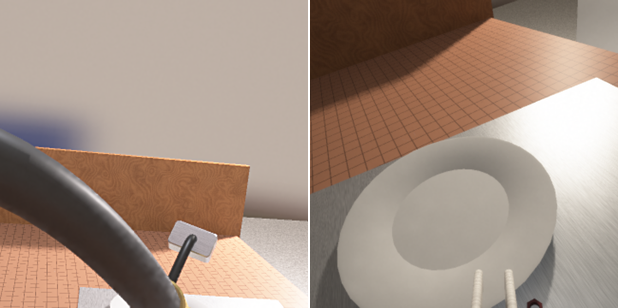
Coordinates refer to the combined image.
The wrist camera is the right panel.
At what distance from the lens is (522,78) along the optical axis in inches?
15.95

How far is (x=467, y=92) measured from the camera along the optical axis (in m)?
0.412

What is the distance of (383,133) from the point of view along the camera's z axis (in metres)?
0.379

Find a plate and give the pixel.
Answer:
[447, 226]

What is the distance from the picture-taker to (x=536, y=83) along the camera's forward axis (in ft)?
1.263

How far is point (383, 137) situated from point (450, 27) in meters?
0.446

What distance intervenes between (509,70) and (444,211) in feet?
0.965

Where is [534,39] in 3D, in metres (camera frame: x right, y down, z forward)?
(0.145, -0.233, 0.520)

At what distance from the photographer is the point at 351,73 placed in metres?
0.605

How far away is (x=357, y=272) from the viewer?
20.5 centimetres

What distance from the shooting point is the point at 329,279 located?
0.223m

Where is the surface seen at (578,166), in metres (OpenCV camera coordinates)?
(0.112, 0.012, 0.243)

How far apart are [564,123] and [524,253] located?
175mm

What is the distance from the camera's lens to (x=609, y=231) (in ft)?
0.618
